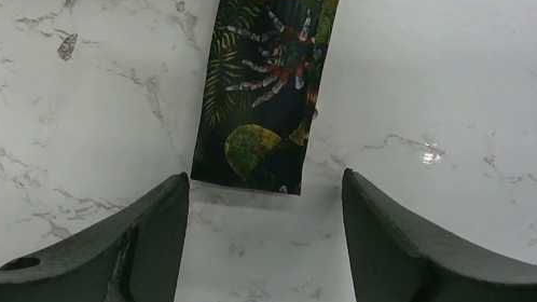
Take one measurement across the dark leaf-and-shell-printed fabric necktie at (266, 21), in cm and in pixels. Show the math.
Real span ~ 3.7 cm
Endpoints: (218, 11), (329, 35)
Apparent span = sqrt((329 - 218)**2 + (35 - 11)**2) = 114 px
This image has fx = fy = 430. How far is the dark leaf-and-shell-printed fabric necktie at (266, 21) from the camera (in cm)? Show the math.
Depth = focal length * real span / apparent span = 430 * 3.7 / 114 = 14.0 cm
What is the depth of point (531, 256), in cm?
15.6
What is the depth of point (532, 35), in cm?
14.6
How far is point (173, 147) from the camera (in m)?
0.16
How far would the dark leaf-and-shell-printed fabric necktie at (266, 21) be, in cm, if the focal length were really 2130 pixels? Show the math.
Depth = focal length * real span / apparent span = 2130 * 3.7 / 114 = 69.1 cm
